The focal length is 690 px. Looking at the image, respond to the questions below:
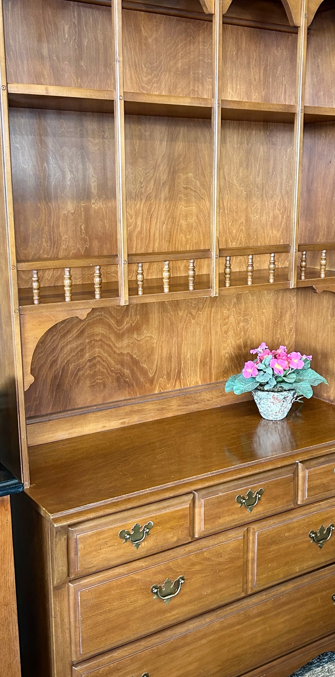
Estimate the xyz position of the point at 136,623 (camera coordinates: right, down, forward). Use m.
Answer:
(-0.09, 0.78, 1.87)

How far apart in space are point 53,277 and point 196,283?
45 centimetres

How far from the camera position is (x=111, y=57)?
6.76ft

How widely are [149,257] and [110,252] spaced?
19cm

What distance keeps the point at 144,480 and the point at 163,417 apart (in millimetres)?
553

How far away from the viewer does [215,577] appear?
2.01 meters

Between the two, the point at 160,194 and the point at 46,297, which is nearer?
the point at 46,297

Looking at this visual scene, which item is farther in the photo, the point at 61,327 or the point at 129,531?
the point at 61,327

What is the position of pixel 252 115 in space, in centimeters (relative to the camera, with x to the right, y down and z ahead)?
(28, -73, 225)

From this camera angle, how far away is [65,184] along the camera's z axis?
207 cm

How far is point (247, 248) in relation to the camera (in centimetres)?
227

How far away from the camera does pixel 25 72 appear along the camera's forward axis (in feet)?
6.37

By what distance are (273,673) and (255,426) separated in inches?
31.4

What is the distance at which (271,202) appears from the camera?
2516mm

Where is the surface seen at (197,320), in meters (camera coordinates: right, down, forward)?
(0.11, -0.06, 2.45)

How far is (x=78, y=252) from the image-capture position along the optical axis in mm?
2128

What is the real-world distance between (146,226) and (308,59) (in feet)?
2.86

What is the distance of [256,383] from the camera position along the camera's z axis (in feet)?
7.71

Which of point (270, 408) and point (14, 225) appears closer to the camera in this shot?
point (14, 225)

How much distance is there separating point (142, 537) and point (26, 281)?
817 millimetres

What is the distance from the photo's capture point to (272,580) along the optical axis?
2.16m
